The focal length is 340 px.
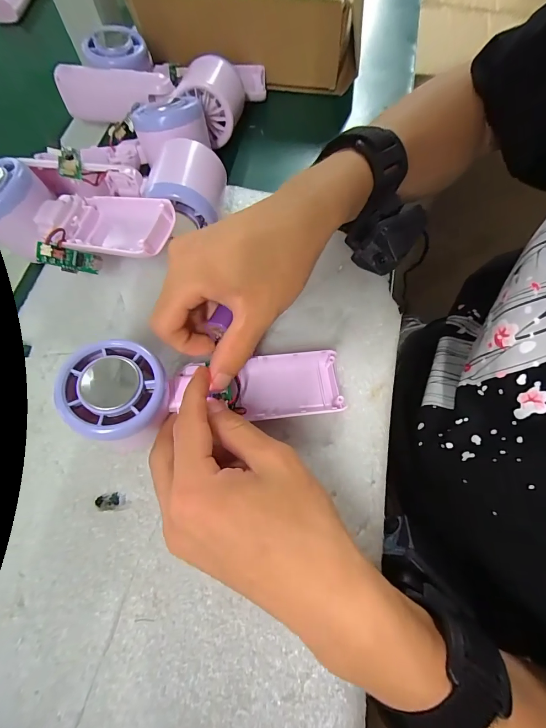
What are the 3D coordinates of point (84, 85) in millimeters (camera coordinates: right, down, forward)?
(-170, -251, 310)

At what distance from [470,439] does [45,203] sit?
1.130ft

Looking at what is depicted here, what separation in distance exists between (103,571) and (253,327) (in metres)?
0.164

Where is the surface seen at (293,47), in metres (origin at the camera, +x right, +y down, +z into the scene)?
(0.020, -0.318, 0.345)

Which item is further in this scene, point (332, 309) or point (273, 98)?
point (273, 98)

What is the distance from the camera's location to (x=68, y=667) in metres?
0.181

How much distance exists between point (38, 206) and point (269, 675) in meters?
0.333

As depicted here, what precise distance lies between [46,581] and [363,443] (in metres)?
0.203

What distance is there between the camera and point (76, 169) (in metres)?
0.247

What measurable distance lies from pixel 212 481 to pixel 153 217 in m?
0.173

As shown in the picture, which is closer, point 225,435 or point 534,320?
point 225,435

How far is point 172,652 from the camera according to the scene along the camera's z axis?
0.183 metres

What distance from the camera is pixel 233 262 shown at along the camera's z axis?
0.185 m

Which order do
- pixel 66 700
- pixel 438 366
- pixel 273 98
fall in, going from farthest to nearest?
pixel 273 98 > pixel 438 366 > pixel 66 700

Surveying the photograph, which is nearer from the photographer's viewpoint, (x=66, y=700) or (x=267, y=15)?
(x=66, y=700)

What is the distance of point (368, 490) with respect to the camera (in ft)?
0.693

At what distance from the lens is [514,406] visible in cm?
21.4

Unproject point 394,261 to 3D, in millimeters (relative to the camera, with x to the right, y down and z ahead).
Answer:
(82, -69, 232)

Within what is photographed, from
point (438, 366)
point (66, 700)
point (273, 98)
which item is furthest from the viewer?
point (273, 98)

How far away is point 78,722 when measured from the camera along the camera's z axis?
0.172 meters

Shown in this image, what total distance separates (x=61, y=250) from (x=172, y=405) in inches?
5.40

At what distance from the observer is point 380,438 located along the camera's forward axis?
22.5 cm

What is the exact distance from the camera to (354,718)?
17.7 centimetres
